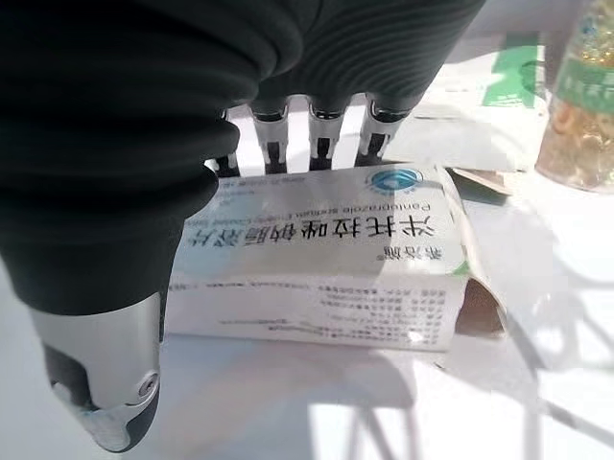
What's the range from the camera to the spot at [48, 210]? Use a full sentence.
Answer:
From the viewpoint of this photo, the spot at [48, 210] is 3.5 cm away.
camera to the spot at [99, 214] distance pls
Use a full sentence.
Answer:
From the viewpoint of this photo, the spot at [99, 214] is 3.7 cm away.
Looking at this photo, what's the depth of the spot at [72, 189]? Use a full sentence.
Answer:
Measured from the camera, the spot at [72, 189] is 3.6 cm away.
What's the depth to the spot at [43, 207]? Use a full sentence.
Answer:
The depth of the spot at [43, 207] is 3.5 cm.
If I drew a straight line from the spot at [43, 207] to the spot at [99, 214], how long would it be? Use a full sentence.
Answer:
In the real scene, the spot at [43, 207] and the spot at [99, 214] are separated by 0.6 cm, point to point.
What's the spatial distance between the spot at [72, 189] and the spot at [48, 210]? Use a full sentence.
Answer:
Measured in 3D, the distance from the spot at [72, 189] to the spot at [48, 210] is 0.4 cm.
